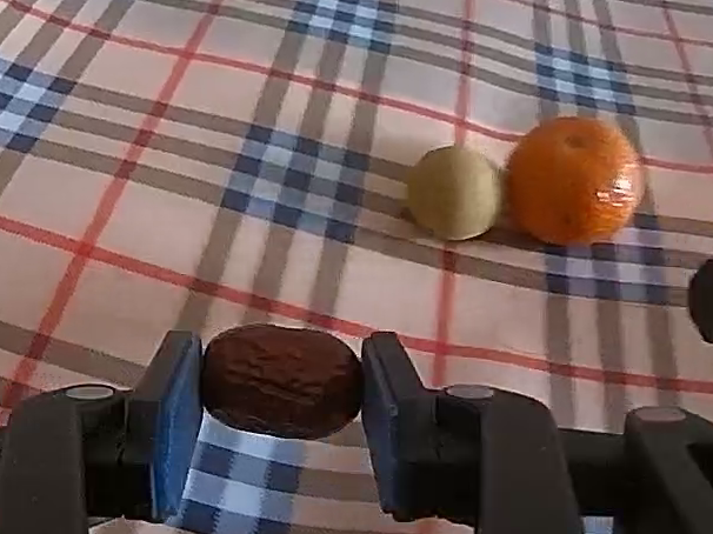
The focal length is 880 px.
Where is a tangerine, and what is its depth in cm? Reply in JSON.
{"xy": [573, 180], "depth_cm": 24.8}
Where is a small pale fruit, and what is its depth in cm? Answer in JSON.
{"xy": [455, 191], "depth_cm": 25.0}
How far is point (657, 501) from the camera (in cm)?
7.8
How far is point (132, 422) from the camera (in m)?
0.10
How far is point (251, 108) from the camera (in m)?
0.29
